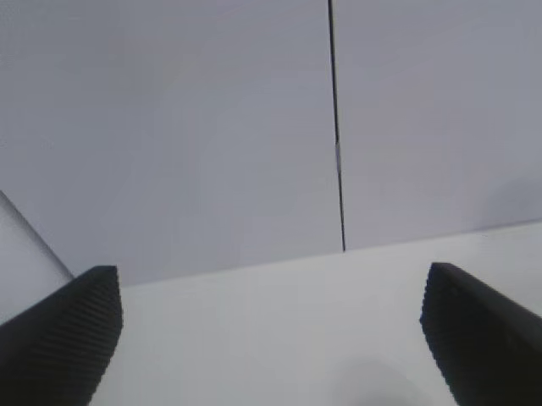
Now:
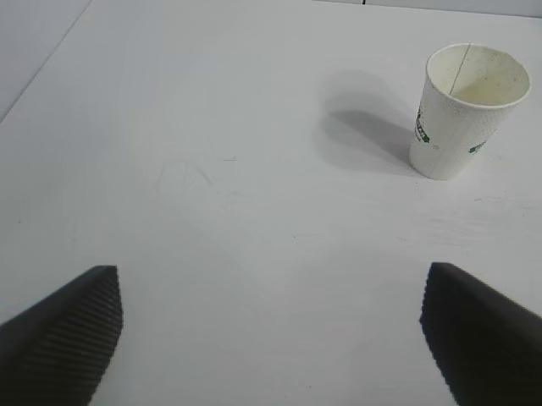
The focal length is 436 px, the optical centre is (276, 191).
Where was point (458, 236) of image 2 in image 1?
out of view
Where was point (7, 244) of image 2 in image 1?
out of view
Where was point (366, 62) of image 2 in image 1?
[359, 359]
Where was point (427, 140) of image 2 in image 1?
out of view
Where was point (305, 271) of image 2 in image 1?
out of view
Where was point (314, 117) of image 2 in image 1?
out of view
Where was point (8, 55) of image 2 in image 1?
out of view
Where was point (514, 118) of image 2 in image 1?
out of view
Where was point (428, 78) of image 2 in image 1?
out of view
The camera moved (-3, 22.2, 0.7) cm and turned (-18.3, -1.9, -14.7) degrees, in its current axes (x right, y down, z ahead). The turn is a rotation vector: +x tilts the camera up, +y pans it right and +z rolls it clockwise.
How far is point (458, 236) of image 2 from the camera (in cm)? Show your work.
Match in image 1: out of view, so can't triangulate
Estimated depth ≈ 42.2 cm
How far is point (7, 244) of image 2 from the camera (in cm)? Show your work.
Match in image 1: out of view, so can't triangulate
Estimated depth ≈ 41.4 cm
